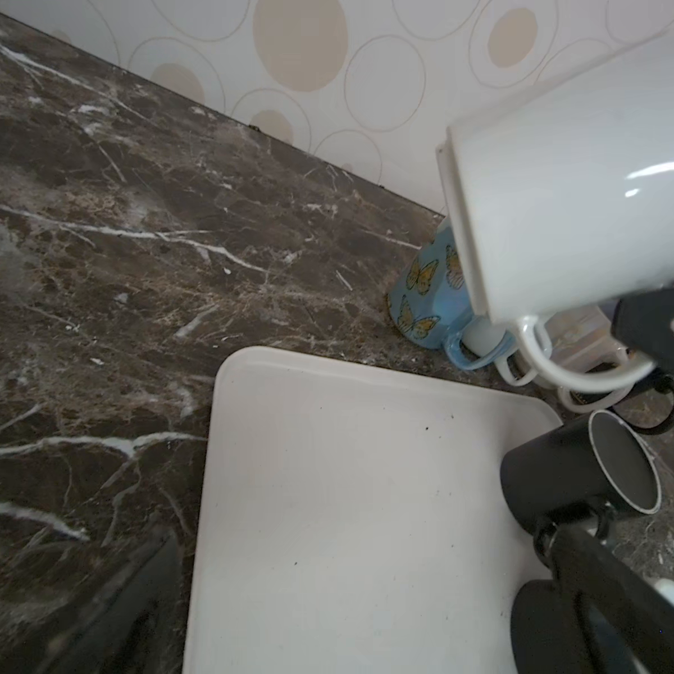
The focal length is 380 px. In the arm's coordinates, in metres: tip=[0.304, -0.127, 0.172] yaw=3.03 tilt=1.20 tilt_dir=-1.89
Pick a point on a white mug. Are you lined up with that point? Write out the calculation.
White mug: pixel (592, 174)
Going straight down, the gripper lands at: (221, 617)
Gap right in the image ≈ 0.038 m
Gap up in the image ≈ 0.088 m
Image right, in the arm's axes = (cos(yaw), sin(yaw)) = (cos(3.03), sin(3.03)) = (-0.994, 0.111)
Image up, in the arm's axes = (-sin(yaw), cos(yaw)) = (-0.111, -0.994)
Move = gap right * image right + gap up * image up = 0.038 * (-0.994, 0.111) + 0.088 * (-0.111, -0.994) = (-0.048, -0.083) m
Target = tip + move = (0.304, -0.127) + (-0.048, -0.083) = (0.256, -0.210) m
Length of the move = sqrt((-0.048)^2 + (-0.083)^2) = 0.096 m
Lined up (within 0.02 m)? 0.096 >= 0.02, so no
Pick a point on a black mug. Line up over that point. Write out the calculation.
Black mug: pixel (584, 471)
Going straight down, the gripper lands at: (221, 617)
Gap right in the image ≈ 0.236 m
Gap up in the image ≈ 0.088 m
Image right, in the arm's axes = (cos(yaw), sin(yaw)) = (cos(3.03), sin(3.03)) = (-0.994, 0.111)
Image up, in the arm's axes = (-sin(yaw), cos(yaw)) = (-0.111, -0.994)
Move = gap right * image right + gap up * image up = 0.236 * (-0.994, 0.111) + 0.088 * (-0.111, -0.994) = (-0.244, -0.061) m
Target = tip + move = (0.304, -0.127) + (-0.244, -0.061) = (0.060, -0.188) m
Length of the move = sqrt((-0.244)^2 + (-0.061)^2) = 0.252 m
Already lined up (within 0.02 m)? 0.252 >= 0.02, so no
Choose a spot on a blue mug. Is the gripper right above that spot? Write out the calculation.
Blue mug: pixel (431, 312)
Going straight down, the gripper lands at: (221, 617)
Gap right in the image ≈ 0.134 m
Gap up in the image ≈ 0.227 m
Image right, in the arm's axes = (cos(yaw), sin(yaw)) = (cos(3.03), sin(3.03)) = (-0.994, 0.111)
Image up, in the arm's axes = (-sin(yaw), cos(yaw)) = (-0.111, -0.994)
Move = gap right * image right + gap up * image up = 0.134 * (-0.994, 0.111) + 0.227 * (-0.111, -0.994) = (-0.158, -0.211) m
Target = tip + move = (0.304, -0.127) + (-0.158, -0.211) = (0.146, -0.338) m
Length of the move = sqrt((-0.158)^2 + (-0.211)^2) = 0.264 m
Lined up (within 0.02 m)? 0.264 >= 0.02, so no
